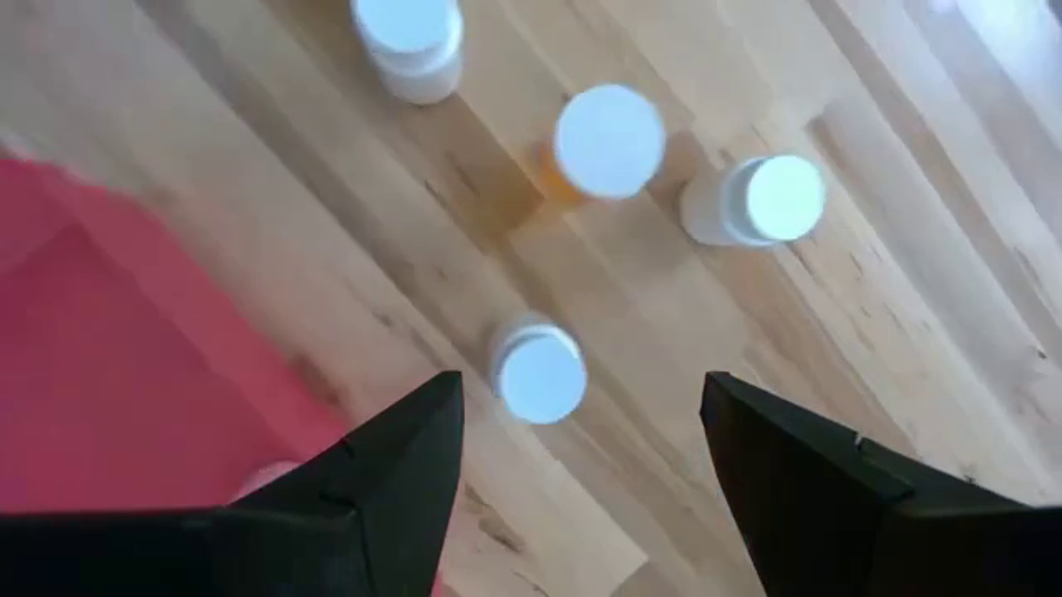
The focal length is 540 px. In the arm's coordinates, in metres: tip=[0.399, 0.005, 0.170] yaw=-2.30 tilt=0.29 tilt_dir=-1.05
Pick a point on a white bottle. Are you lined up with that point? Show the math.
White bottle: pixel (410, 30)
Where the gripper would land: (530, 304)
Error right in the picture ≈ -0.050 m
Error up in the picture ≈ 0.110 m
Picture right, in the arm's axes = (cos(yaw), sin(yaw)) = (cos(-2.30), sin(-2.30)) = (-0.666, -0.746)
Picture up, in the arm's axes = (-sin(yaw), cos(yaw)) = (0.746, -0.666)
Move = error right × picture right + error up × picture up = -0.050 × (-0.666, -0.746) + 0.110 × (0.746, -0.666) = (0.115, -0.036) m
New position = tip + move = (0.399, 0.005) + (0.115, -0.036) = (0.514, -0.031) m
Length of the move = √(0.115² + (-0.036)²) = 0.121 m
Lined up (within 0.02 m)? 0.121 ≥ 0.02, so no
